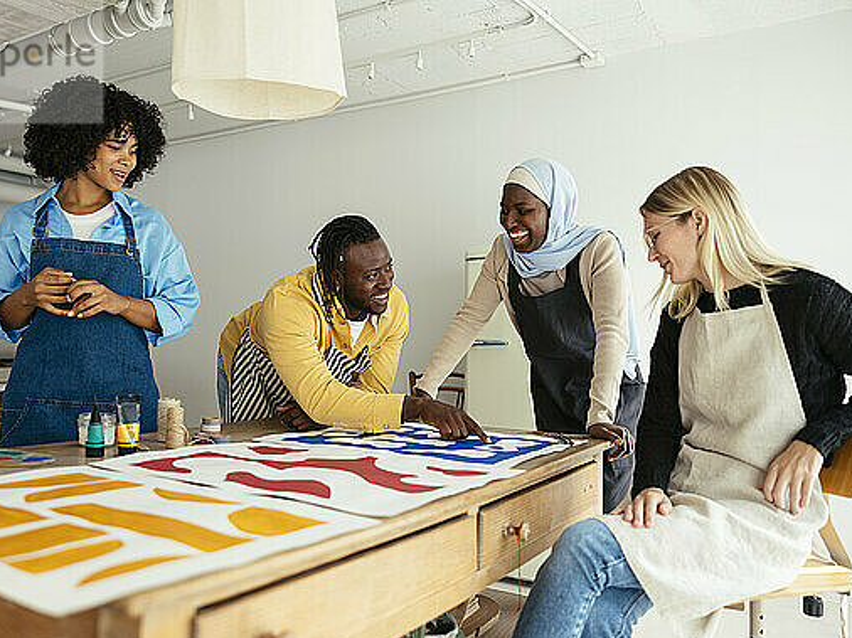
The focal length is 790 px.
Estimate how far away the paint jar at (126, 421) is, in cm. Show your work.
Endpoints: (128, 395), (128, 454)
True span ≈ 12.9 cm
Span in the image = 454 − 395 = 59 px
Depth = focal length × true span / span in the image = 790 × 12.9 / 59 = 172.7 cm
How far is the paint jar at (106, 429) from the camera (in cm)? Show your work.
Endpoints: (77, 429), (115, 429)
True span ≈ 8.8 cm
Span in the image = 115 − 77 = 38 px
Depth = focal length × true span / span in the image = 790 × 8.8 / 38 = 182.9 cm
